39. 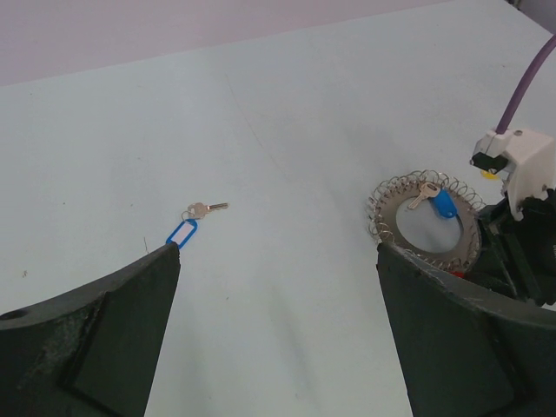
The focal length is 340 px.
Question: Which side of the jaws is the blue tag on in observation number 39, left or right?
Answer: Left.

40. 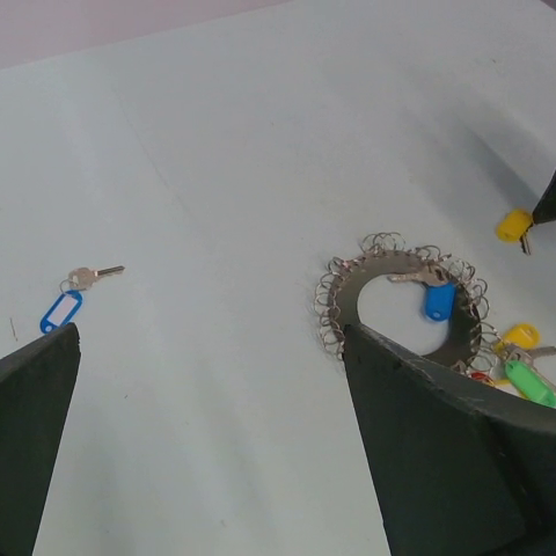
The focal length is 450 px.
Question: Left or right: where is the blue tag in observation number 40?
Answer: Left.

